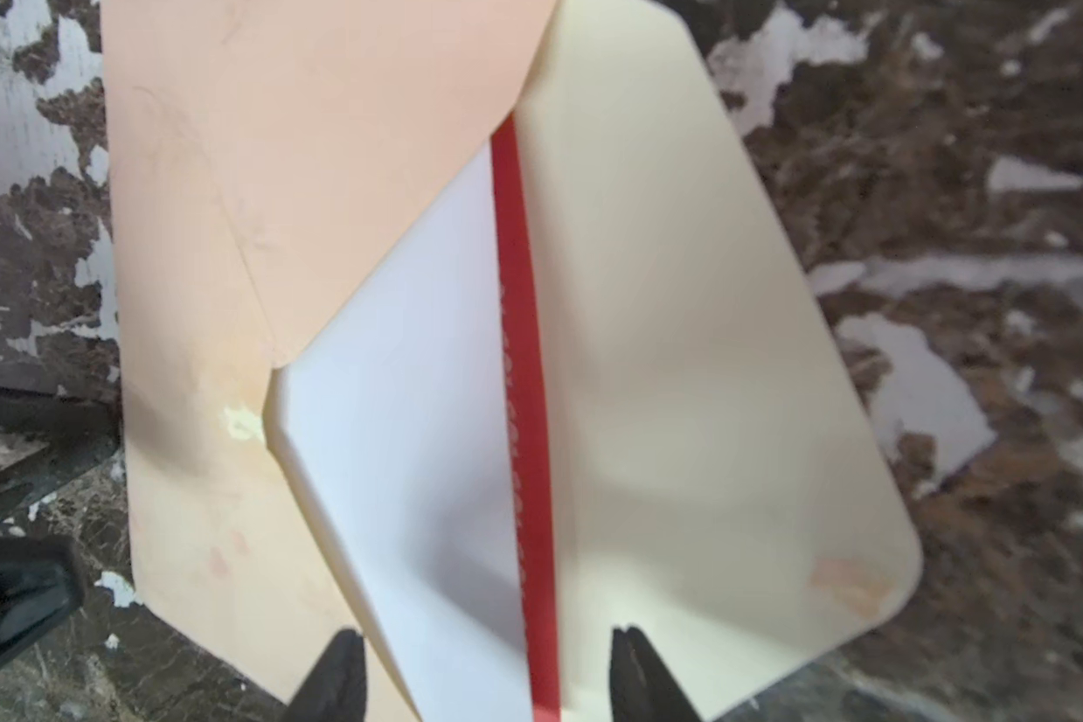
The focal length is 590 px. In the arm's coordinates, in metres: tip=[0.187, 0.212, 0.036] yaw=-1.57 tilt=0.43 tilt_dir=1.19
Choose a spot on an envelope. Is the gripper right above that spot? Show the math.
Envelope: at (310, 90)
Going straight down, the gripper lands at: (522, 522)
Error right in the image: about -0.048 m
Error up in the image: about 0.074 m
Image right, in the arm's axes = (cos(yaw), sin(yaw)) = (cos(-1.57), sin(-1.57)) = (0.001, -1.000)
Image up, in the arm's axes = (-sin(yaw), cos(yaw)) = (1.000, 0.001)
Move = error right * image right + error up * image up = -0.048 * (0.001, -1.000) + 0.074 * (1.000, 0.001) = (0.074, 0.048) m
Target = tip + move = (0.187, 0.212) + (0.074, 0.048) = (0.261, 0.260) m
Length of the move = sqrt(0.074^2 + 0.048^2) = 0.088 m
Lined up (within 0.02 m)? 0.088 >= 0.02, so no
